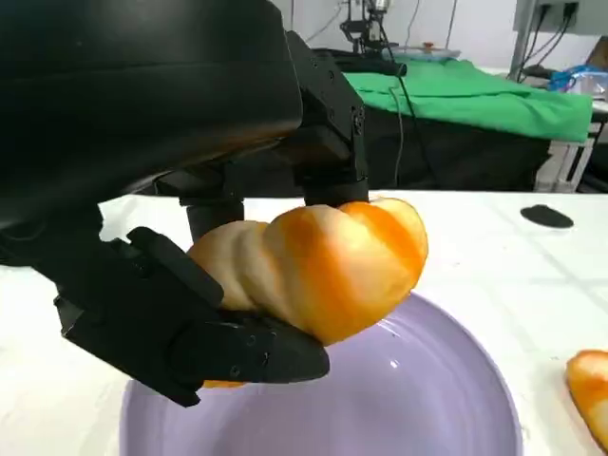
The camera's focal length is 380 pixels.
Range to the point at (564, 50)? Use a full sentence. In camera coordinates, the point at (564, 50) has a depth of 133.1 cm.
Find a green-covered bench. Give the pixel, then the depth in cm. (475, 95), 66.3 cm
How far is the point at (558, 86) from me, looking through this camera? Use a full sentence. The z-distance from the camera to the point at (558, 86) is 88.5 cm.
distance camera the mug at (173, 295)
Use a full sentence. I'd need a view that shows the mug, and this one doesn't.
